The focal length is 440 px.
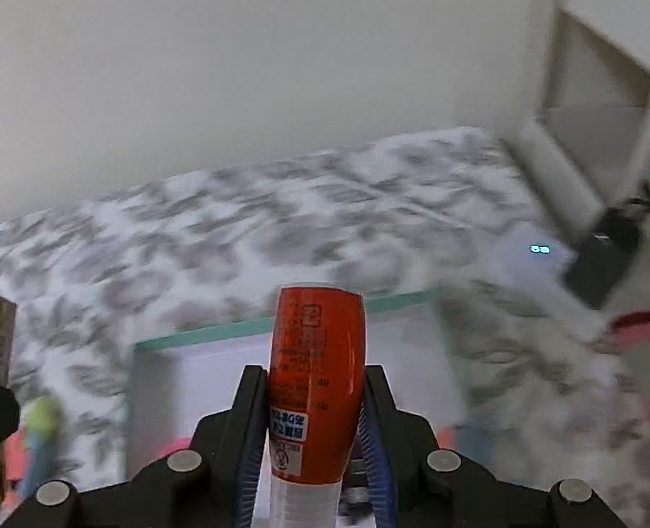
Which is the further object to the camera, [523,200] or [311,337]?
[523,200]

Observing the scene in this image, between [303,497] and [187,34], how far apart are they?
428 mm

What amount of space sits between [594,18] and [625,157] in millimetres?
338

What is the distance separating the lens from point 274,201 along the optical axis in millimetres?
441

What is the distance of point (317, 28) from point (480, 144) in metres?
0.225

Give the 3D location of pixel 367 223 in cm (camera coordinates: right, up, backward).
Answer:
(4.0, 3.8, -41.1)

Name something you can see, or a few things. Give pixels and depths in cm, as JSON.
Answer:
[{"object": "teal-rimmed tray", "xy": [150, 353], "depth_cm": 31.9}, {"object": "red bottle", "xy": [315, 402], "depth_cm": 10.3}]

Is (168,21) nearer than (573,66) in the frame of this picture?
Yes

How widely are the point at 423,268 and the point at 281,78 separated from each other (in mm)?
249

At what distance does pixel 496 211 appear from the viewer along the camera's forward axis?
0.410 meters

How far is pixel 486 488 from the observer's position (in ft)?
0.229

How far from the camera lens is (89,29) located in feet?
1.169

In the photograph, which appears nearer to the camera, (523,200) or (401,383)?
(401,383)

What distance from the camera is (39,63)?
0.365 m

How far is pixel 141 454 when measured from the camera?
27.5 cm

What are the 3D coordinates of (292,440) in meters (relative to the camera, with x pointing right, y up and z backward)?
(-0.008, -0.044, -0.104)

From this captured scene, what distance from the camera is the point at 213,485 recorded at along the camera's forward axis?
7.3 centimetres

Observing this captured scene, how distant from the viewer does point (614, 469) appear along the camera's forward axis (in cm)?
24.2
